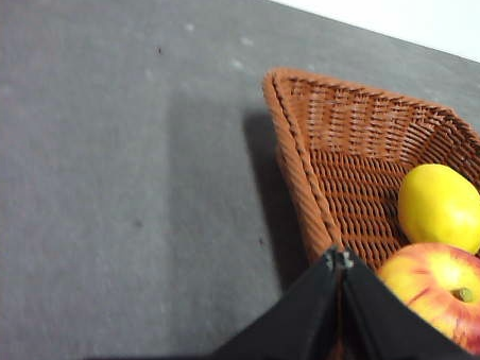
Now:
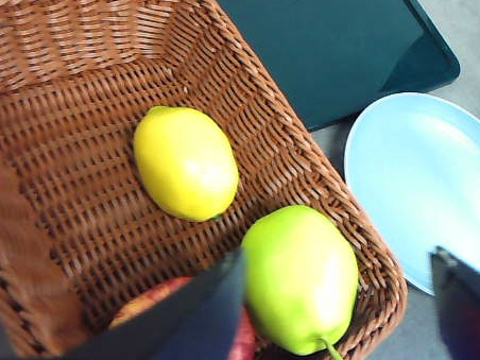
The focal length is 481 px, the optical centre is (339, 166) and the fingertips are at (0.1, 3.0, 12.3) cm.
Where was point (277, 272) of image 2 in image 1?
out of view
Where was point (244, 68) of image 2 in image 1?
out of view
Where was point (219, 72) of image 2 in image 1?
[465, 174]
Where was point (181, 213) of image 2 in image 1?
[435, 238]
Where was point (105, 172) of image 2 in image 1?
[367, 212]
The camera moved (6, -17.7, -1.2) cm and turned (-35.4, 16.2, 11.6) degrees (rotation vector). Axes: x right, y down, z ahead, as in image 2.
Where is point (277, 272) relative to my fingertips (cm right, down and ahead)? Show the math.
Same point in image 1: out of view, so can't triangulate
Estimated depth ~ 26.5 cm
Right of the camera = (x - centre x) * depth / focal length = (277 - 339) * 26.5 / 481 = -3.4 cm
Down from the camera = (y - centre y) * depth / focal length = (272 - 166) * 26.5 / 481 = 5.8 cm
From the fingertips = (right, down, depth) - fingertips = (-3.4, 5.8, 26.5) - (0.1, 3.0, 12.3) = (-3.5, 2.8, 14.2) cm
Would closing now pinch that exact spot? no
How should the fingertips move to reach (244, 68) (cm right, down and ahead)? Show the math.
Same point in image 1: out of view, so can't triangulate
Estimated depth ~ 34.4 cm
Right of the camera = (x - centre x) * depth / focal length = (244 - 339) * 34.4 / 481 = -6.8 cm
Down from the camera = (y - centre y) * depth / focal length = (68 - 166) * 34.4 / 481 = -7.0 cm
From the fingertips = (right, down, depth) - fingertips = (-6.8, -7.0, 34.4) - (0.1, 3.0, 12.3) = (-6.9, -10.0, 22.1) cm
Would closing now pinch that exact spot? no
